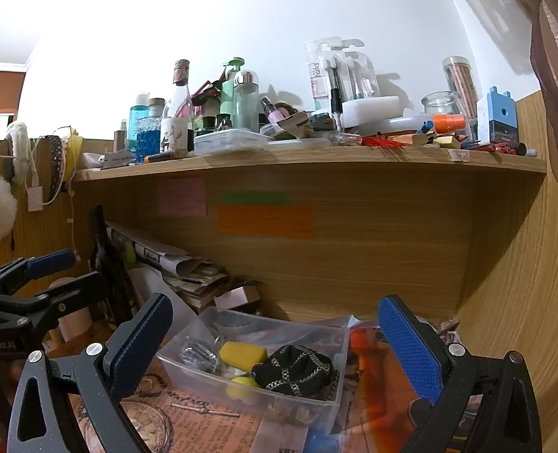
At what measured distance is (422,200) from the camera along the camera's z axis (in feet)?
1.275

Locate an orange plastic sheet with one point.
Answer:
[376,383]

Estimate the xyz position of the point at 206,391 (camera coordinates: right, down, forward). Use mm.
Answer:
(-99, 228, 274)

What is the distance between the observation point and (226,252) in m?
0.533

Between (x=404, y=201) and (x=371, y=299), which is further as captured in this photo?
(x=371, y=299)

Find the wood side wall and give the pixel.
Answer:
[528, 304]

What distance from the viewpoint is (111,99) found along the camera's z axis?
604 mm

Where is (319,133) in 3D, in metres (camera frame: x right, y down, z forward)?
(0.041, -0.093, 0.234)

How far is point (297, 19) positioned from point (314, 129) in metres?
0.400

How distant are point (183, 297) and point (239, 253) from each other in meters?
0.152

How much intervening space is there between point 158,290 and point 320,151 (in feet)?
1.288

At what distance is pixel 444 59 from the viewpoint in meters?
0.276

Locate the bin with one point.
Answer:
(264, 399)

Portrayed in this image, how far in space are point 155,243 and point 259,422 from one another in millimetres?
386

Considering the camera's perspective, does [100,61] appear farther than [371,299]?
Yes

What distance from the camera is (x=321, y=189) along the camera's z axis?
446 mm

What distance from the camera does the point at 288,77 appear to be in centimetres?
44.0

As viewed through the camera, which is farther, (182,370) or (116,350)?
(182,370)

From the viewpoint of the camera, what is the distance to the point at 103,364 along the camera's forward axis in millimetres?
56

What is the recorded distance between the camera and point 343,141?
228mm
